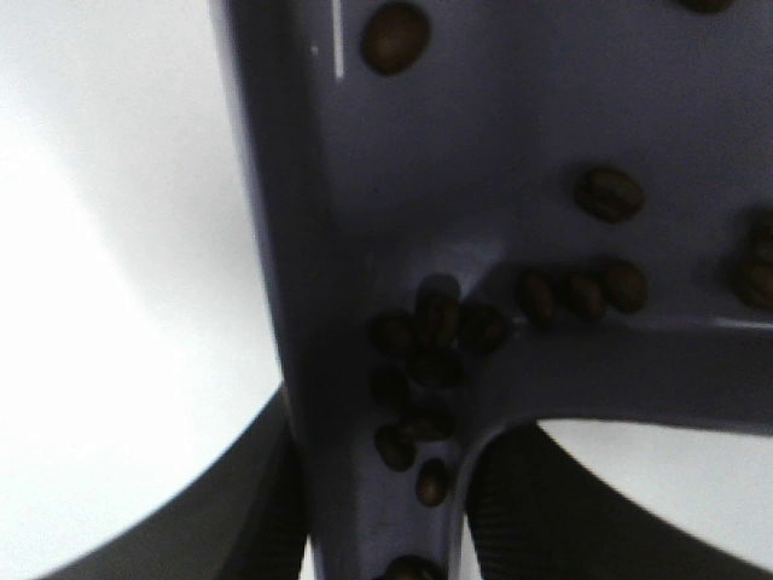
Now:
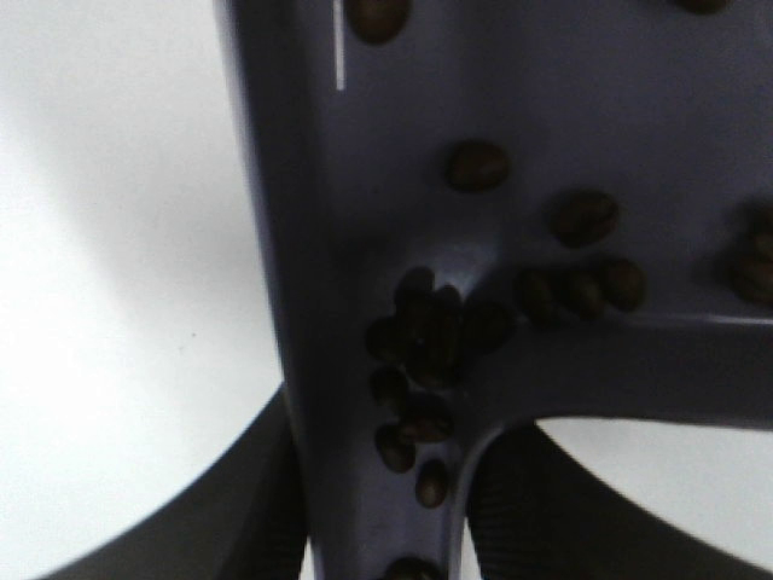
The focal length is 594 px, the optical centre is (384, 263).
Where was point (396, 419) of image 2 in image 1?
moved
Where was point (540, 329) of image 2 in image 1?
moved
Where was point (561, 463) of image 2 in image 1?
on the gripper
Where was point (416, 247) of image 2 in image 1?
moved
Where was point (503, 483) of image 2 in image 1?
on the gripper
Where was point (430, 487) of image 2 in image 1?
moved
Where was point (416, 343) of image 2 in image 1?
moved
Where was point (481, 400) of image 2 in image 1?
on the gripper
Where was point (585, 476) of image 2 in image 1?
on the gripper
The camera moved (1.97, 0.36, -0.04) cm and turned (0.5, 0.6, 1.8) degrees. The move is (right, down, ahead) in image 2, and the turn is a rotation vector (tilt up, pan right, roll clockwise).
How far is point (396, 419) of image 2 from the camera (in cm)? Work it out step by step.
Same point in image 1: it moved, so can't triangulate
Estimated depth ≈ 11.9 cm
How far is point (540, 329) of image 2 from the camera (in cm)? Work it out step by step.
Same point in image 1: it moved, so can't triangulate
Estimated depth ≈ 11.2 cm
